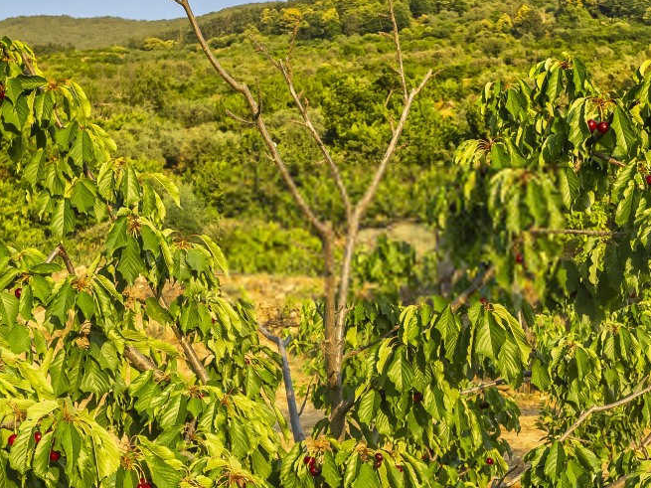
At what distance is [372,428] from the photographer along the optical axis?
371 cm

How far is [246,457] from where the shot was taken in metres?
3.44

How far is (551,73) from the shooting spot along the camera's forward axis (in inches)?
125

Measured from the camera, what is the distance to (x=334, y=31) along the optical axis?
4401cm

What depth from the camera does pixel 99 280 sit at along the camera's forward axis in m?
3.02

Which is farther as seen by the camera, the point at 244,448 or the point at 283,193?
the point at 283,193

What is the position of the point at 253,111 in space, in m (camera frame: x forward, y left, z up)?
(3.32, 0.26, 0.48)

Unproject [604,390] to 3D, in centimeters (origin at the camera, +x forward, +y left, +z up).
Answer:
(538, -170, -89)

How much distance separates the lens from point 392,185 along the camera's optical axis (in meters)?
3.43

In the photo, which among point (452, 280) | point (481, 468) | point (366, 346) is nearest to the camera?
point (452, 280)

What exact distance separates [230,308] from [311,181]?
0.65 m

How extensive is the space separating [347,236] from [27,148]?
4.29 feet

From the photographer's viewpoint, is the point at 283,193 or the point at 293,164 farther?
the point at 293,164

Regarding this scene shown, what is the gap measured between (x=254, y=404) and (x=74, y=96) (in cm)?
138

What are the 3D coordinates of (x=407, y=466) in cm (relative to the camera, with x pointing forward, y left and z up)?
(334, -31, -83)

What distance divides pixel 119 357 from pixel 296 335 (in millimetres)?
3447

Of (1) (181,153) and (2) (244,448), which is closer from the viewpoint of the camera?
(2) (244,448)

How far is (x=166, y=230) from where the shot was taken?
11.8 feet

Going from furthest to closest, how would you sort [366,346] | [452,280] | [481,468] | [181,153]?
1. [181,153]
2. [481,468]
3. [366,346]
4. [452,280]

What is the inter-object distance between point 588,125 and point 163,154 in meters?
18.4

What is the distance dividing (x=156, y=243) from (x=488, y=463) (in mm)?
2438

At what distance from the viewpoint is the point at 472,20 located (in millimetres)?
61866

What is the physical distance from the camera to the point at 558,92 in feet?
10.7
